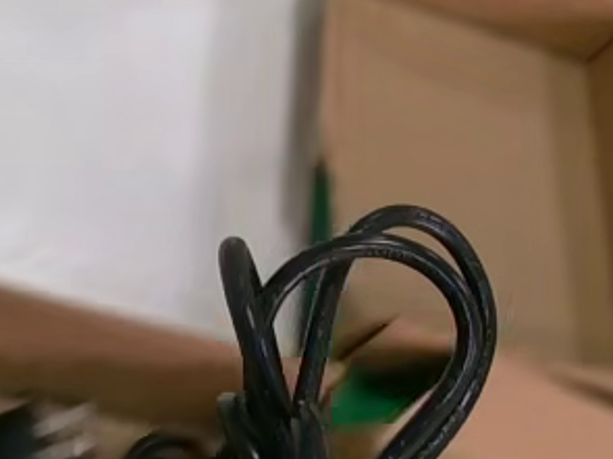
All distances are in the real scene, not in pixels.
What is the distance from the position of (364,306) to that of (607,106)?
25.5cm

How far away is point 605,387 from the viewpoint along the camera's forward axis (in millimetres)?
380

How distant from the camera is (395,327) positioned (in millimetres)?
341

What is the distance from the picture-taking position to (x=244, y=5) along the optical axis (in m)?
0.460

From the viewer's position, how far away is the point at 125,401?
328mm

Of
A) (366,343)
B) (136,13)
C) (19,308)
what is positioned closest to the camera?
(19,308)

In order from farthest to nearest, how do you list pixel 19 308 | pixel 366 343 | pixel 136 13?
pixel 136 13, pixel 366 343, pixel 19 308

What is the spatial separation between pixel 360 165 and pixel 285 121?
0.152 feet

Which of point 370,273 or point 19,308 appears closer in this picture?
point 19,308

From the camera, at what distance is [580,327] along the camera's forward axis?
45.2 cm

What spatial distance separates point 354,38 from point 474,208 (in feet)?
0.385

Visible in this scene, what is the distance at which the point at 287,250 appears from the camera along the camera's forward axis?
40.6 cm

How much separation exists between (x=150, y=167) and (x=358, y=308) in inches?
4.98

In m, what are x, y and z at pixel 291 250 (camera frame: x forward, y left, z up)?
(0.407, 0.008, -0.011)

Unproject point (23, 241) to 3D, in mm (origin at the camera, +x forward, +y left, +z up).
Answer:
(355, 126, -6)

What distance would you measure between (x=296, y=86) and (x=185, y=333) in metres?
0.191

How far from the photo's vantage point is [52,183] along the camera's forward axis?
14.65 inches

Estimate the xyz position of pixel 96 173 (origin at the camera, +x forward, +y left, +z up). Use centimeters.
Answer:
(38.3, 10.0, 2.6)

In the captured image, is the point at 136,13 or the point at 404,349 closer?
the point at 404,349

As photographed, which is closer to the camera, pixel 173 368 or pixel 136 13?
pixel 173 368

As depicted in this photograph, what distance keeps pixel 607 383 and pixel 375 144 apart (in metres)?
0.168

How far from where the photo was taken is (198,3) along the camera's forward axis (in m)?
0.449

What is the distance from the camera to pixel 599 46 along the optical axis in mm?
531
